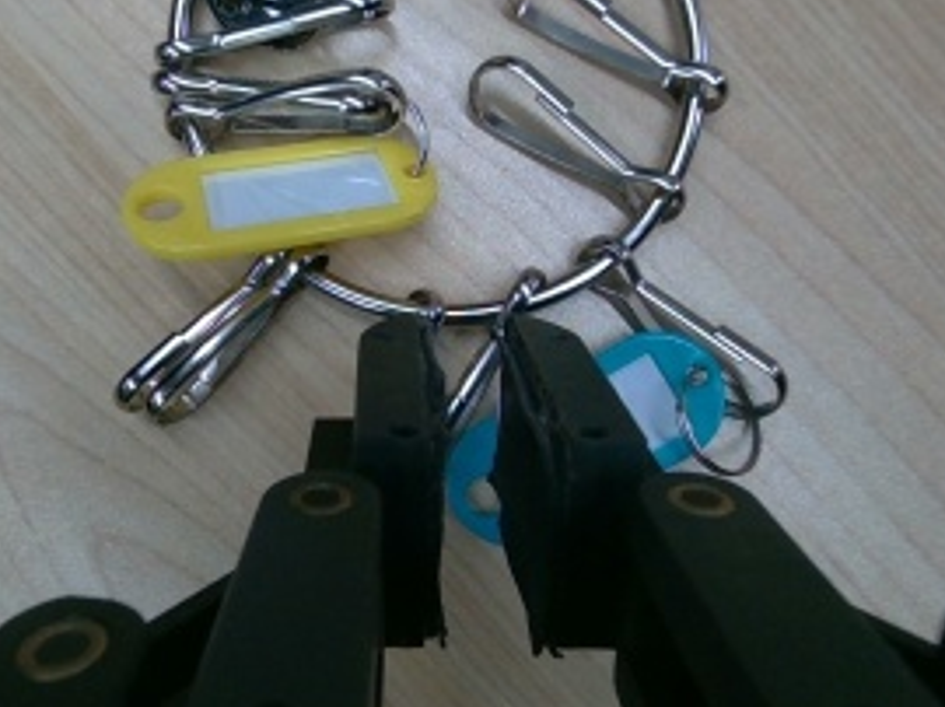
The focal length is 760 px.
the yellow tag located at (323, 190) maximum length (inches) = 1.8
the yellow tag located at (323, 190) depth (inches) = 4.6
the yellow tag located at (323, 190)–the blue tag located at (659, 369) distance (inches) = 2.4
